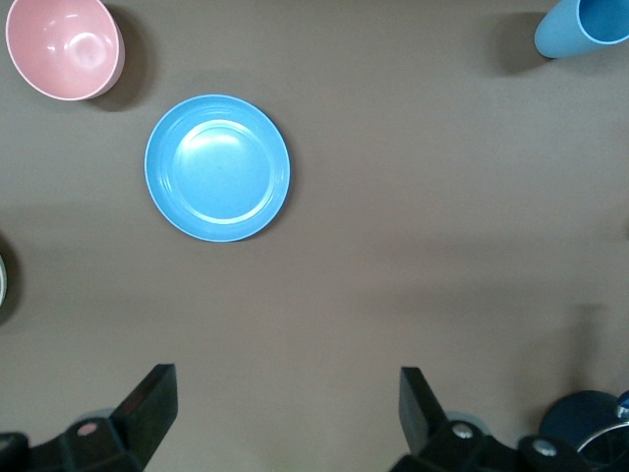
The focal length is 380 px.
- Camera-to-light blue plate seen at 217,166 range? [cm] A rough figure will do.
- 53 cm
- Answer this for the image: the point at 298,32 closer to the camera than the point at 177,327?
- Yes
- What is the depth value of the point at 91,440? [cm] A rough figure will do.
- 10 cm
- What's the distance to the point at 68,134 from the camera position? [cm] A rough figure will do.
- 53 cm
